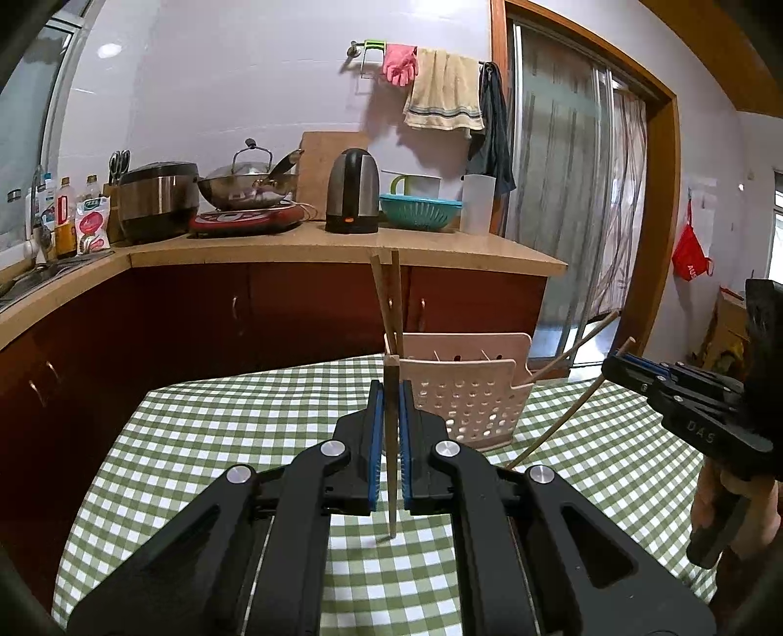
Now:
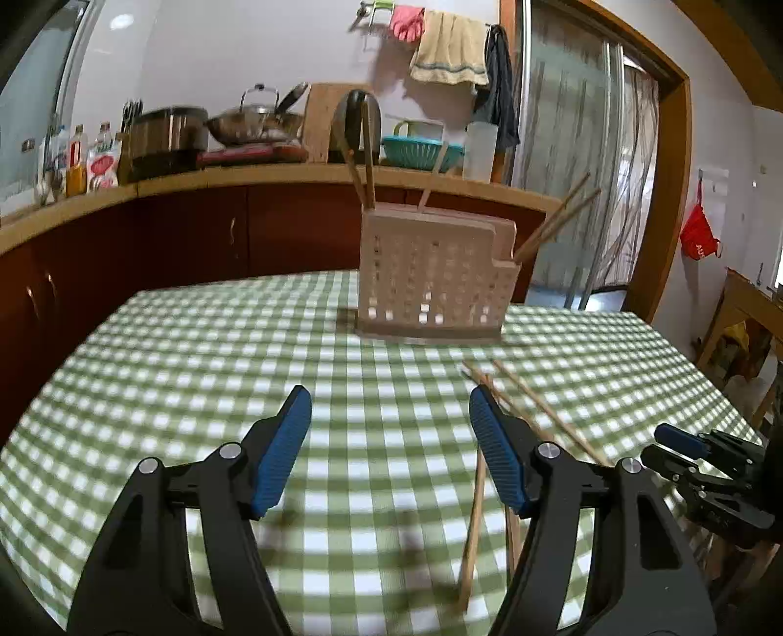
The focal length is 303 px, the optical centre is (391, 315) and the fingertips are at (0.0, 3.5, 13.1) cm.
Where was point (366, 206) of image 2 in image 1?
[394, 351]
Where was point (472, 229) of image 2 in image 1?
[493, 364]
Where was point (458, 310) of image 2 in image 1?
[478, 428]
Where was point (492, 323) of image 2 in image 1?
[506, 431]
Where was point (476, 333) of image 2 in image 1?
[492, 442]
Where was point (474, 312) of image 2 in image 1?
[491, 427]
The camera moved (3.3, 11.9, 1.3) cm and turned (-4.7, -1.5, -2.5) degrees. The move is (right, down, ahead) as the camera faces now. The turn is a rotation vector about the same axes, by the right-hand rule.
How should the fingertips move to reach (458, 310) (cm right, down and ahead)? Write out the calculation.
Same point in image 1: (478, 428)
Lens distortion: too large to triangulate
Depth: about 33.8 cm
Right of the camera = (x - centre x) * depth / focal length = (458 - 391) * 33.8 / 303 = 7.5 cm
Down from the camera = (y - centre y) * depth / focal length = (310 - 315) * 33.8 / 303 = -0.6 cm
From the fingertips = (right, down, depth) - fingertips = (7.5, -0.6, 33.8) - (0.0, 3.5, 13.1) = (7.5, -4.1, 20.7) cm
Between the fingers? no
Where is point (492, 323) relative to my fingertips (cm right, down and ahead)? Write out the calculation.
Same point in image 1: (506, 431)
Lens distortion: too large to triangulate
Depth: about 35.2 cm
Right of the camera: about 12.2 cm
Down from the camera: about 0.9 cm
From the fingertips = (right, down, depth) - fingertips = (12.2, 0.9, 35.2) - (0.0, 3.5, 13.1) = (12.2, -2.6, 22.1) cm
Between the fingers? no
